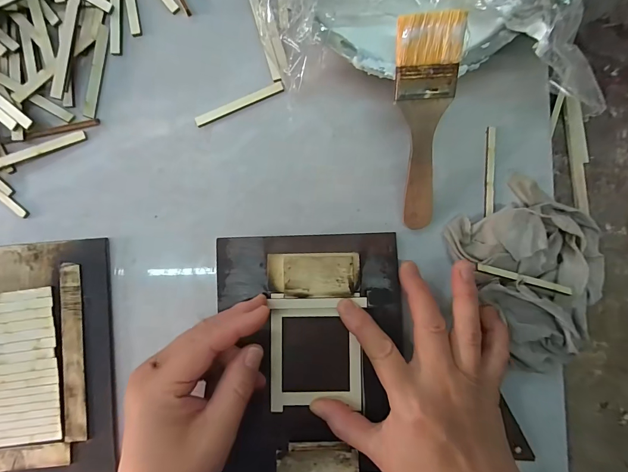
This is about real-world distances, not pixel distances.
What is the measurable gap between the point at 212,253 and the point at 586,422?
0.351m

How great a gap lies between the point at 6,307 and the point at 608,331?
50.8 cm

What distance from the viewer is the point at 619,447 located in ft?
0.970

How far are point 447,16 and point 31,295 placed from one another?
36.4 centimetres

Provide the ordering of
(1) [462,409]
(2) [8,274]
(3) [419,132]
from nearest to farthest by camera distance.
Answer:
(1) [462,409] < (3) [419,132] < (2) [8,274]

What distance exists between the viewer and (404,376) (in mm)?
232

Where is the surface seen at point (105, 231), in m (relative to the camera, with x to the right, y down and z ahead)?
(-0.175, -0.004, 0.281)

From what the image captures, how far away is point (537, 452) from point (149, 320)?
339 mm

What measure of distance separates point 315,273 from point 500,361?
5.86 inches

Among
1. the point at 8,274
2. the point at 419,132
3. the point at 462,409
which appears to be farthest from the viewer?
the point at 8,274

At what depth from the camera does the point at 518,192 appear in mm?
288

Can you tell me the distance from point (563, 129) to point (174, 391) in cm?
37.3

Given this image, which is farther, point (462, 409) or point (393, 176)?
point (393, 176)

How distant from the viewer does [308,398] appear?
26.5 cm

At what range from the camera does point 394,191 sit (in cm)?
29.0

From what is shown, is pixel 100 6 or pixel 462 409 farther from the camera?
pixel 100 6

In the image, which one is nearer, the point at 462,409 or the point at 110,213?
the point at 462,409

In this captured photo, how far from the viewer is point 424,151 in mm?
253

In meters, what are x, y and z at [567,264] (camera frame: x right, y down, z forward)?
(0.209, 0.023, 0.282)

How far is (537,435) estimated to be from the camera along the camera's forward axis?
0.285 meters

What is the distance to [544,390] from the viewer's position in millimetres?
286

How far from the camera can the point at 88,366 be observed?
0.270 m

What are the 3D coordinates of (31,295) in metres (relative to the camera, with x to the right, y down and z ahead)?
(-0.226, 0.048, 0.267)
